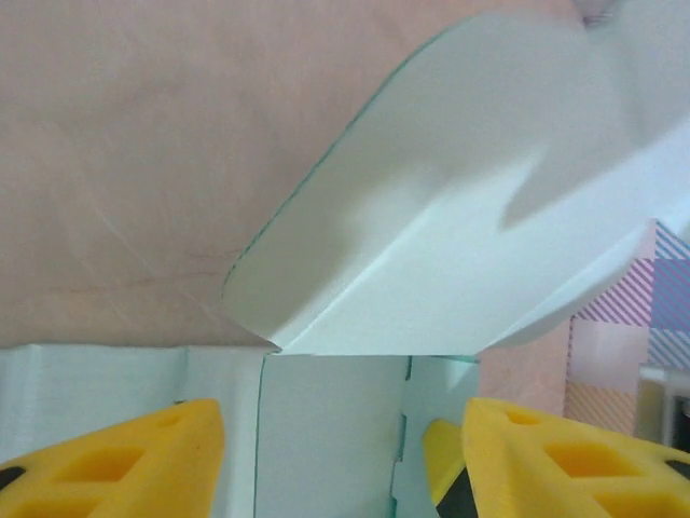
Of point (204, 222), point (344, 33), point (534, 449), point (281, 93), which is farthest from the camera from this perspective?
point (344, 33)

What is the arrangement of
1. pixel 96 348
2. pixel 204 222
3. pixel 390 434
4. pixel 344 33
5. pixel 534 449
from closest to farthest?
1. pixel 534 449
2. pixel 96 348
3. pixel 204 222
4. pixel 344 33
5. pixel 390 434

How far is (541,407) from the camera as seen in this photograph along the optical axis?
44.8 cm

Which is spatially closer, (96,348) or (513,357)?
(96,348)

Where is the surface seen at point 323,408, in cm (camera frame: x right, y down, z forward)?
(-0.7, 6.8, 19.5)

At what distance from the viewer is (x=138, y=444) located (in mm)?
70

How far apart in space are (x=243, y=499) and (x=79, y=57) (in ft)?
0.513

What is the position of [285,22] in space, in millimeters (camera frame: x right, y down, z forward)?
(-21, -95, 168)

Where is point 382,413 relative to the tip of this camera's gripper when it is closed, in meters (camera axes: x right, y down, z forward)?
(0.023, 0.048, 0.136)

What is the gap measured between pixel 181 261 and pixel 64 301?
1.41 inches

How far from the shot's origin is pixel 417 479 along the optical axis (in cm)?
22.9

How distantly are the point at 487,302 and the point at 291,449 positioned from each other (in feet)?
0.337

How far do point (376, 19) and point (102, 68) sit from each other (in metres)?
0.142

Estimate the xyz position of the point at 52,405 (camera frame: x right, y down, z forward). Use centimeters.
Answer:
(-7.8, 3.9, 11.4)

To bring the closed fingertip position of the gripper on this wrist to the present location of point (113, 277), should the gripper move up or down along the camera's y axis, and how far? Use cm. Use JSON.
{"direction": "up", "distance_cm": 3.0}

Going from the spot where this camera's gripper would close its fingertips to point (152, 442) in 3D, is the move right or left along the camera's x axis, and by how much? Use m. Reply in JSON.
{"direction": "left", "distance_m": 0.032}

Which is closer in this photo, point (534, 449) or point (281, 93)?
point (534, 449)

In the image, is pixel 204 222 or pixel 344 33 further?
pixel 344 33

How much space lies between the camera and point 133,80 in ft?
0.413

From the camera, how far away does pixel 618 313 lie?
55.2 cm

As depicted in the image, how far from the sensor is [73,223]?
0.380ft

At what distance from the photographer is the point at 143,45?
0.419 ft

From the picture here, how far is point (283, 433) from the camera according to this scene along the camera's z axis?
0.176 m

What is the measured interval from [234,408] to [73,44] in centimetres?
12.5

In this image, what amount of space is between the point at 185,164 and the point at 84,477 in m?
0.098

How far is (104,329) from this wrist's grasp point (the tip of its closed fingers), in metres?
0.077

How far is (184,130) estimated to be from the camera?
0.139 m
